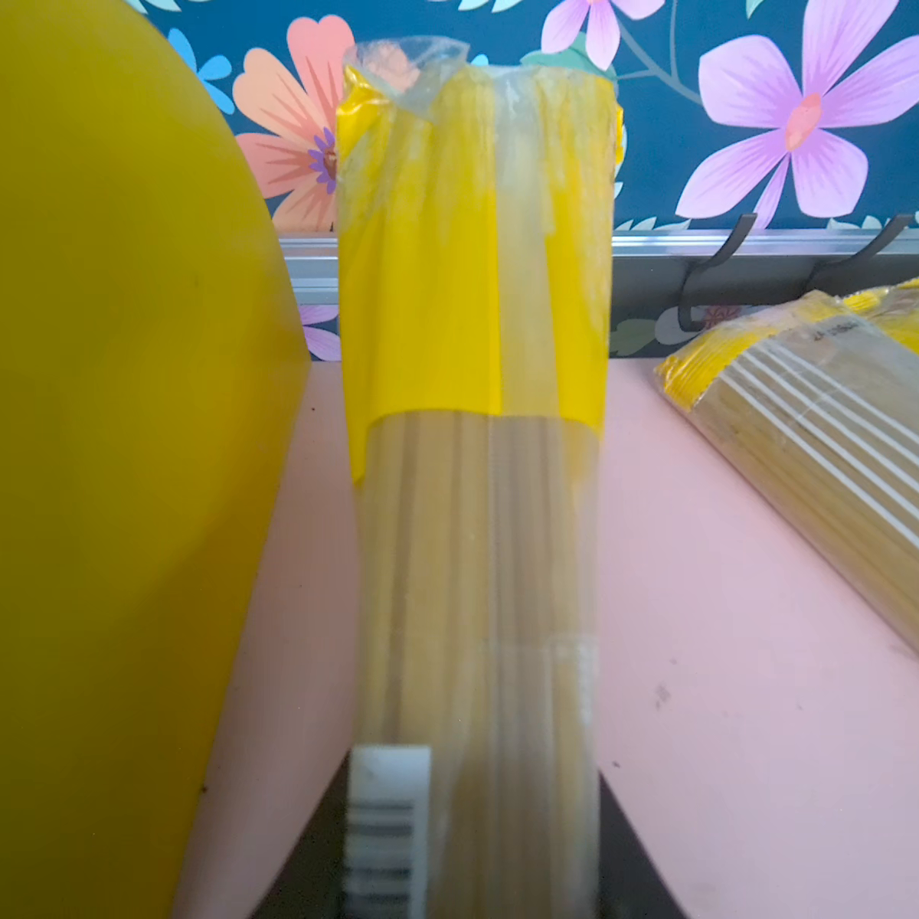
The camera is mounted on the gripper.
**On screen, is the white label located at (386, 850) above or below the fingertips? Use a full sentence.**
In the photo, the white label located at (386, 850) is below the fingertips.

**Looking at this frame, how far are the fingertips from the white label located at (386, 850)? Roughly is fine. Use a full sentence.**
The white label located at (386, 850) lies roughly 4 centimeters from the fingertips.

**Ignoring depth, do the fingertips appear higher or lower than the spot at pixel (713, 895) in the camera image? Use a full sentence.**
The fingertips are higher in the camera image.

